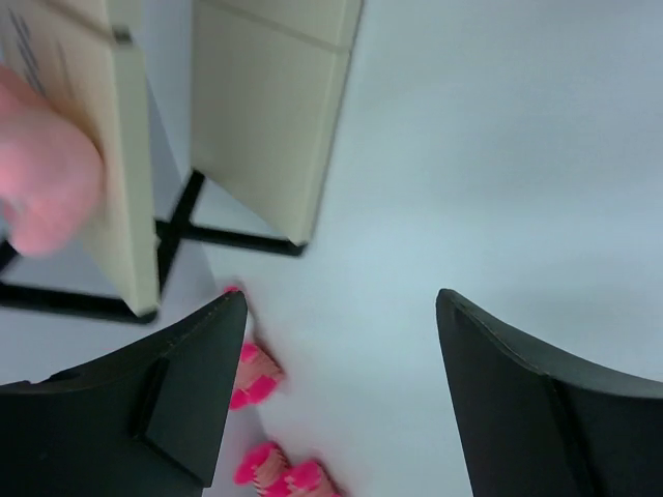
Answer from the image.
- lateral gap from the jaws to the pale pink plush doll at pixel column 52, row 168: left by 19.2 cm
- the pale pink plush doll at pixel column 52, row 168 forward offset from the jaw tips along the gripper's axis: 12.9 cm
